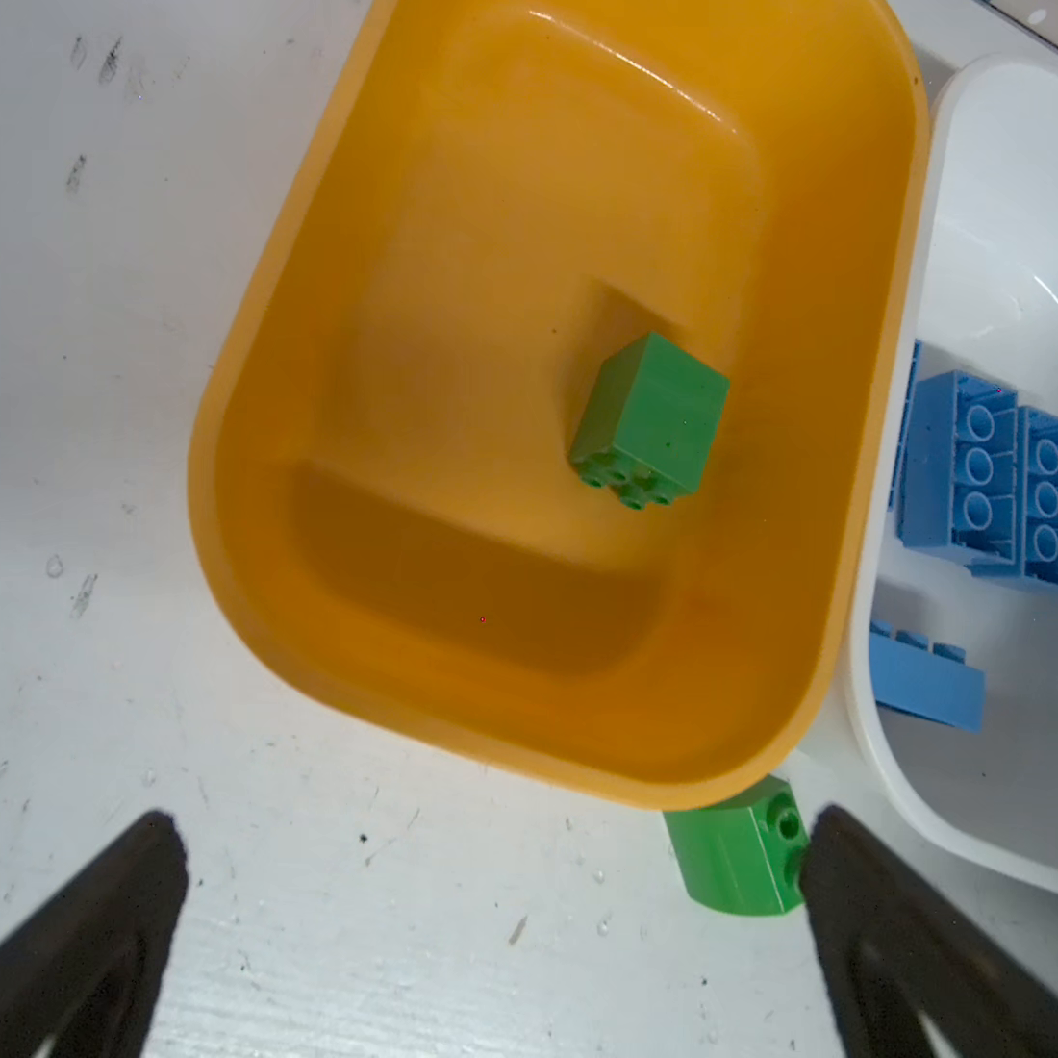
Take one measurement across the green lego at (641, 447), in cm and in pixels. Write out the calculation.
Real span: about 5.0 cm
Edge pixels: (622, 502), (677, 347)
Apparent span = sqrt((677 - 622)^2 + (502 - 347)^2) = 164 px
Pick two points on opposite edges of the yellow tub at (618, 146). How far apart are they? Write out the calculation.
Real span: about 16.6 cm
Edge pixels: (266, 249), (883, 398)
Apparent span = sqrt((883 - 266)^2 + (398 - 249)^2) = 635 px
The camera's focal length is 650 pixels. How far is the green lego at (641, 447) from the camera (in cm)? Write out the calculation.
Depth = focal length * real span / apparent span = 650 * 5.0 / 164 = 19.8 cm
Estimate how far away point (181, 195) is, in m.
0.203
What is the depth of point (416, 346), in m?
0.214
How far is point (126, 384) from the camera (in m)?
0.191
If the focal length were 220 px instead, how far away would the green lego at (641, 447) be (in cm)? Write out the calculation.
Depth = focal length * real span / apparent span = 220 * 5.0 / 164 = 6.7 cm
